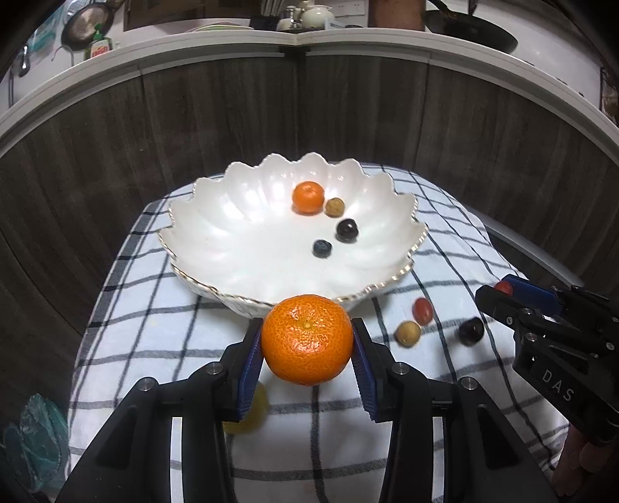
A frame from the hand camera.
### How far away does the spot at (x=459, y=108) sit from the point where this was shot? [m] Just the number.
0.346

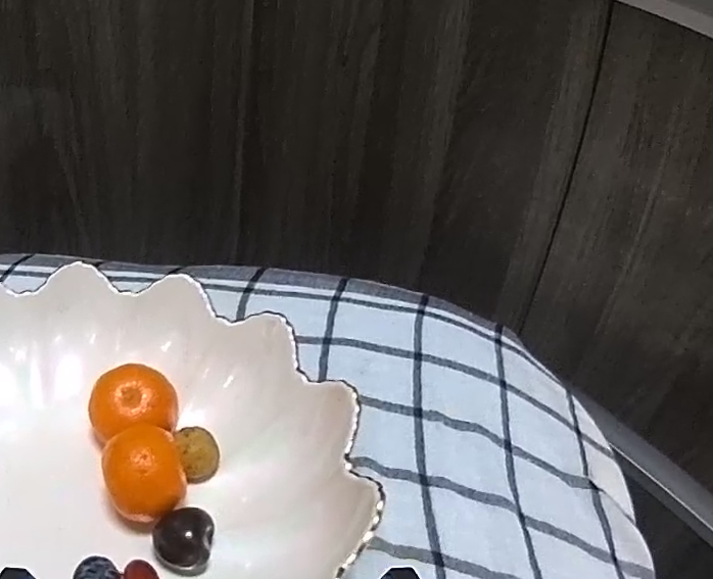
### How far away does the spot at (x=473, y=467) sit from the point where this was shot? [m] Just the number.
0.349

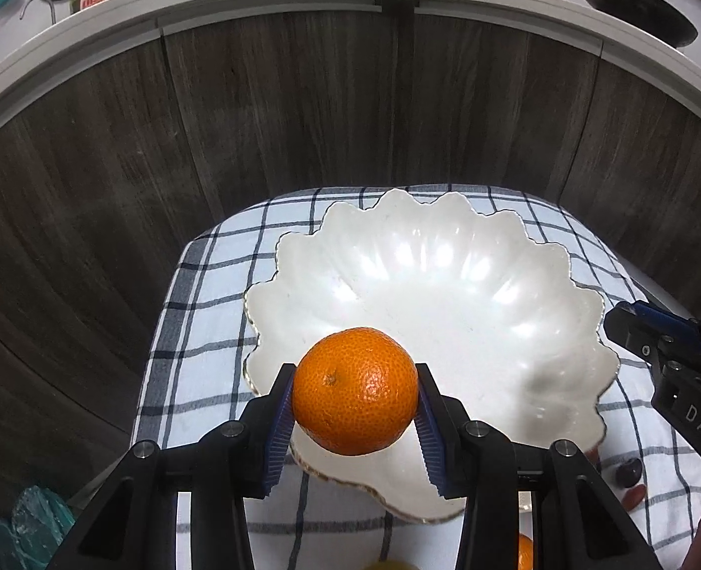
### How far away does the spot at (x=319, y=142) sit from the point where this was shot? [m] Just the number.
0.507

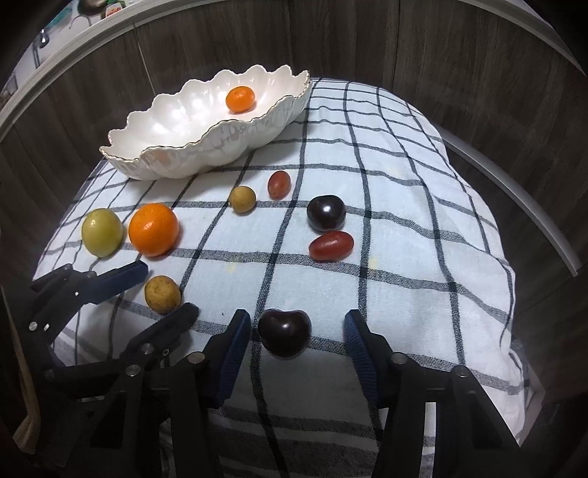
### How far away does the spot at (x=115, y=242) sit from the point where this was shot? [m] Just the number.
0.167

